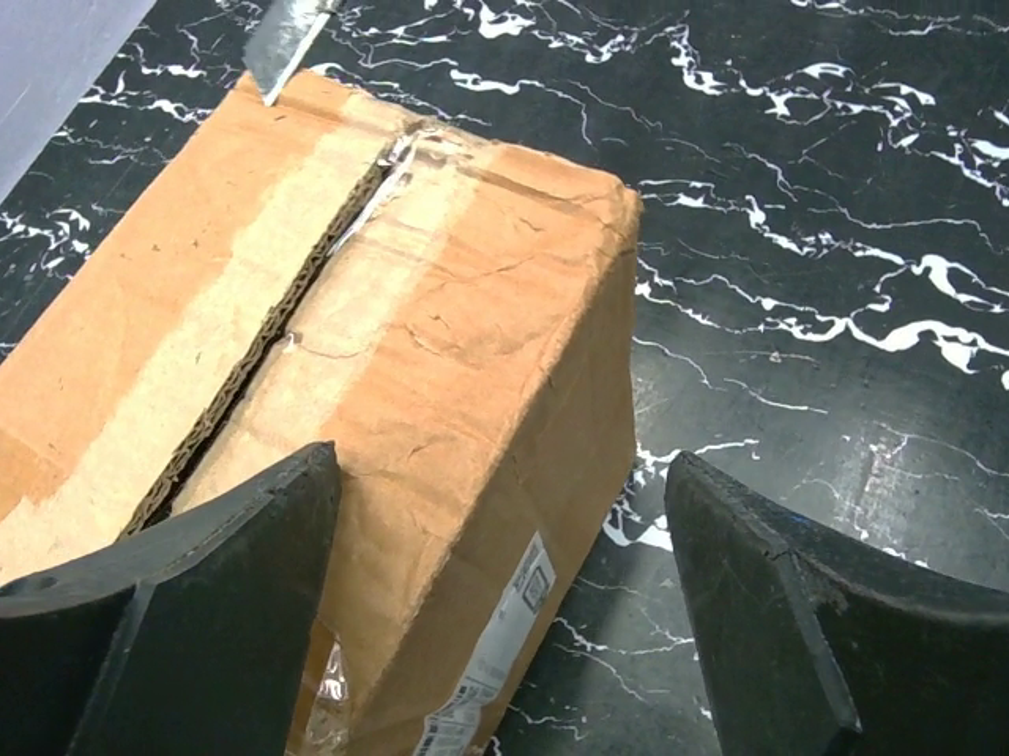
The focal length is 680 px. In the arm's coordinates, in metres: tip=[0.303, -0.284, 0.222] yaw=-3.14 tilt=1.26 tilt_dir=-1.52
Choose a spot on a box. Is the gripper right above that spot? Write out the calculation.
Box: pixel (353, 284)
Going straight down, the gripper lands at: (500, 465)
Gap right in the picture ≈ -0.032 m
Gap up in the picture ≈ 0.042 m
Picture right, in the arm's axes = (cos(yaw), sin(yaw)) = (cos(-3.14), sin(-3.14)) = (-1.000, -0.002)
Picture up, in the arm's axes = (-sin(yaw), cos(yaw)) = (0.002, -1.000)
Move = gap right × picture right + gap up × picture up = -0.032 × (-1.000, -0.002) + 0.042 × (0.002, -1.000) = (0.032, -0.042) m
Target = tip + move = (0.303, -0.284) + (0.032, -0.042) = (0.335, -0.326) m
Distance to move = √(0.032² + (-0.042)²) = 0.053 m
Lined up (within 0.02 m)? 0.053 ≥ 0.02, so no
